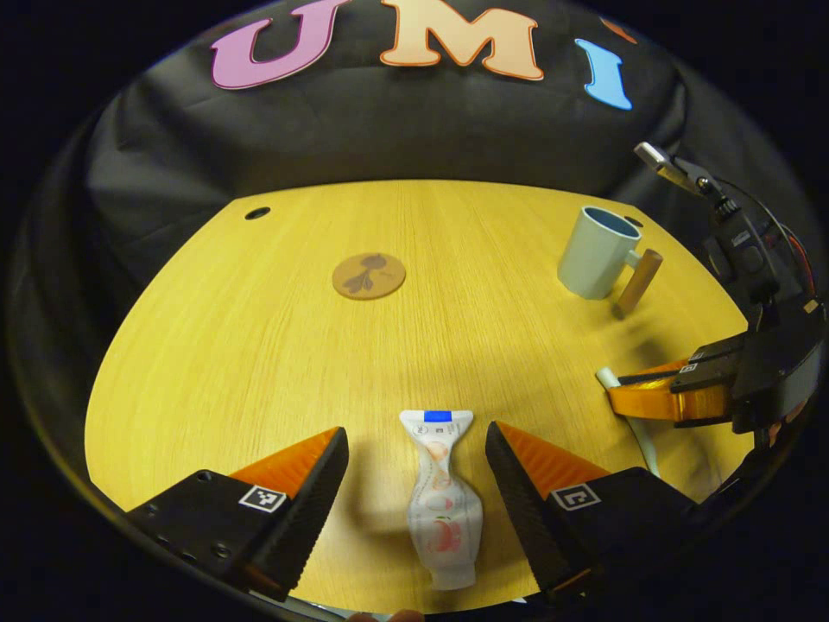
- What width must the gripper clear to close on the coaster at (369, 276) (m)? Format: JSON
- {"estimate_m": 0.077}
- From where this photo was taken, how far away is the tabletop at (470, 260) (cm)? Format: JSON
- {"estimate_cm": 30.9}
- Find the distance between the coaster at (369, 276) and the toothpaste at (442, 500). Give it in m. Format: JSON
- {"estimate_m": 0.236}
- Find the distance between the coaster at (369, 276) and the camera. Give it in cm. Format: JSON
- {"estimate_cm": 28.0}
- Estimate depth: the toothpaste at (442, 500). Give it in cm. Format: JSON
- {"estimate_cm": 12.1}
